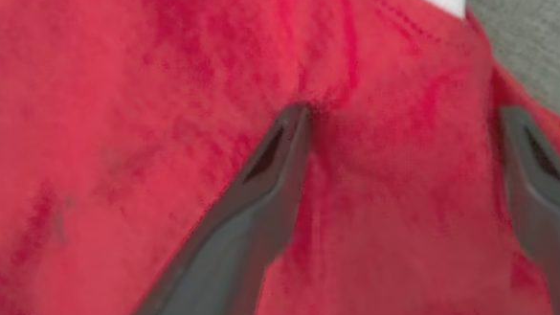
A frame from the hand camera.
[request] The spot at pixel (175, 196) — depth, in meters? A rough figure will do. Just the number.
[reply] 0.13
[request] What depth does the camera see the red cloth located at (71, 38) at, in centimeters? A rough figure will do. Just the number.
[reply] 13
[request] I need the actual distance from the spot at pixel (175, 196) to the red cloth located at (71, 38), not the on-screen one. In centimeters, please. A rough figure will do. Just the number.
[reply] 5
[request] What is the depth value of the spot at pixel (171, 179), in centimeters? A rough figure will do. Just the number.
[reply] 13
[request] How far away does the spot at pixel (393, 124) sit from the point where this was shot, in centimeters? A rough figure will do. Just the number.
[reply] 10
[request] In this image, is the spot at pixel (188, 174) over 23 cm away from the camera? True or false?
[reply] False
